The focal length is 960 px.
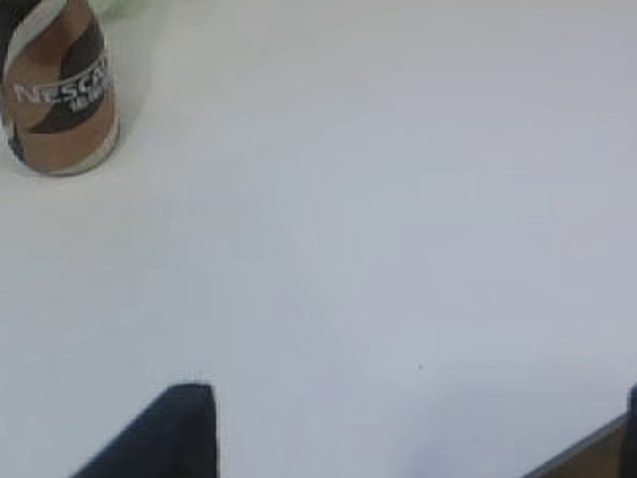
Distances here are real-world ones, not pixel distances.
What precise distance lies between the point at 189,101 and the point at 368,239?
141 millimetres

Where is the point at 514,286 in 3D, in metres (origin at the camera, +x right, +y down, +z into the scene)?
(0.101, 0.025, 0.495)

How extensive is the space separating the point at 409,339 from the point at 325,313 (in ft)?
0.143

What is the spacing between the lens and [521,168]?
54.5cm

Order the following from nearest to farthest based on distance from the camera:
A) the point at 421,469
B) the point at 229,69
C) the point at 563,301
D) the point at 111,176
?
1. the point at 421,469
2. the point at 563,301
3. the point at 111,176
4. the point at 229,69

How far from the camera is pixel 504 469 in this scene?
43.3 cm

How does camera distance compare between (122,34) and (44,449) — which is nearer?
(44,449)

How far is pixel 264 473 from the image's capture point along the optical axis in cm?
43.0

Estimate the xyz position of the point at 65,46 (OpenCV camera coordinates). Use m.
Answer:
(-0.119, -0.091, 0.467)

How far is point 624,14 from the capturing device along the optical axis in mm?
634

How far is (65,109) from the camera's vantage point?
0.489 metres

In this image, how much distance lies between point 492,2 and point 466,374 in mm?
286

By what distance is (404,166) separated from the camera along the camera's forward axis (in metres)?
0.542

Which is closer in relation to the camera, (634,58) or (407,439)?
(407,439)

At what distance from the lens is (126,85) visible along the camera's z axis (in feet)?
1.879

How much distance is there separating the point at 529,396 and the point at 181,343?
0.547ft

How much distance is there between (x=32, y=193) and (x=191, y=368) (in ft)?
0.449

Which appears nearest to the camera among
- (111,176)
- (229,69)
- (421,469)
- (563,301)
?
(421,469)

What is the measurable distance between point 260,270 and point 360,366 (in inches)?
2.93

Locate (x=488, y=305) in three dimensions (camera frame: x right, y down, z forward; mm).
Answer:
(86, 34, 486)

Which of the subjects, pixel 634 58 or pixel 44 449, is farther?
pixel 634 58

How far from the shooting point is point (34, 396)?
17.71 inches

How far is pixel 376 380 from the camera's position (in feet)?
1.504
